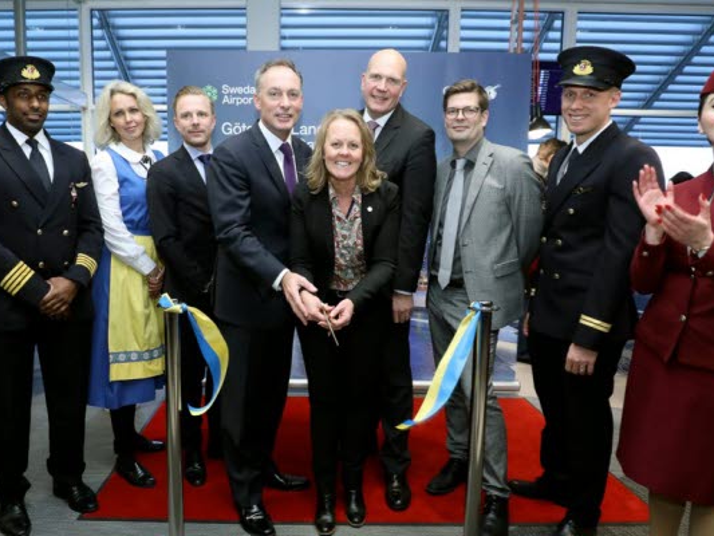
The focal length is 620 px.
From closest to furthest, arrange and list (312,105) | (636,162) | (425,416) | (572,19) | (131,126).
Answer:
1. (425,416)
2. (636,162)
3. (131,126)
4. (312,105)
5. (572,19)

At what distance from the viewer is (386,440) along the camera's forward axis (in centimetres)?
277

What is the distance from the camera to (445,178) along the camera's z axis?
2584 millimetres

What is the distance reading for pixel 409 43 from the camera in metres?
7.37

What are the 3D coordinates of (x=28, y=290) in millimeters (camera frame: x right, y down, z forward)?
(-1234, 83, 2218)

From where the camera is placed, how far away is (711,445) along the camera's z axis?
1877mm

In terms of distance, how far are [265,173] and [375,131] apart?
541 millimetres

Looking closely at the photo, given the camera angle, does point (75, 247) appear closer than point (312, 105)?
Yes

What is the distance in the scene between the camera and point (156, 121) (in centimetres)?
293

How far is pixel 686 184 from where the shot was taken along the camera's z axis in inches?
77.7

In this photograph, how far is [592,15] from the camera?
24.5 feet

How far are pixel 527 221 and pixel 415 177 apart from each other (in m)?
0.47

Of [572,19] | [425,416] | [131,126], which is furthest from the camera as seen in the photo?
[572,19]

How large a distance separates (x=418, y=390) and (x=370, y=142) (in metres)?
2.59

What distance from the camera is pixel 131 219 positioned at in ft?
9.18

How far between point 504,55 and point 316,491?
3.17 m

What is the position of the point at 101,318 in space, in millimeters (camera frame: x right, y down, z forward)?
(-1192, 234, 2776)

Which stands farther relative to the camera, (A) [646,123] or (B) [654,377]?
(A) [646,123]

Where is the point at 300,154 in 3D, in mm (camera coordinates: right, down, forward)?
(-234, -466, 2520)

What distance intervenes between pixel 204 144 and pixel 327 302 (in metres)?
1.03

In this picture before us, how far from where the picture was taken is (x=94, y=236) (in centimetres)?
253

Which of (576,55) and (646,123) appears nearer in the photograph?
(576,55)

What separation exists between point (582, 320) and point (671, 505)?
627 mm
